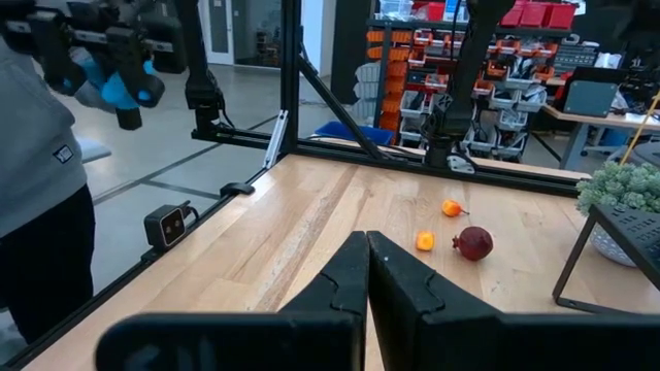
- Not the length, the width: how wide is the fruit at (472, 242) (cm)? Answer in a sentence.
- The span of the fruit at (472, 242) from edge to edge is 4.6 cm.
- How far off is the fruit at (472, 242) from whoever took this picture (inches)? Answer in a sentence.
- The depth of the fruit at (472, 242) is 18.8 in.
